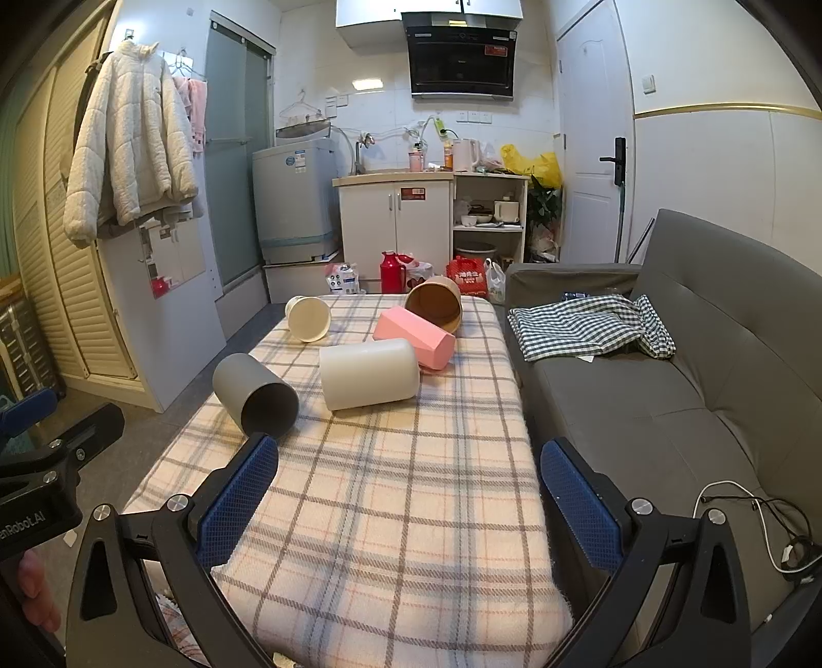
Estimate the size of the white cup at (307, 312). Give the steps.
Actual span ~ 7.5 cm
Edge pixels: (307, 296), (307, 342)
Span in pixels = 342 - 296 = 46 px
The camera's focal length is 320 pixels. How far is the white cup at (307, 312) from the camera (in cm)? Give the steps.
Distance = focal length * actual span / span in pixels = 320 * 7.5 / 46 = 52.2 cm
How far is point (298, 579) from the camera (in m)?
0.175
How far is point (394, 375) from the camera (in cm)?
34.5
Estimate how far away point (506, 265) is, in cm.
214.2
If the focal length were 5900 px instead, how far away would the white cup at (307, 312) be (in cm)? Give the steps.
Distance = focal length * actual span / span in pixels = 5900 * 7.5 / 46 = 962.0 cm
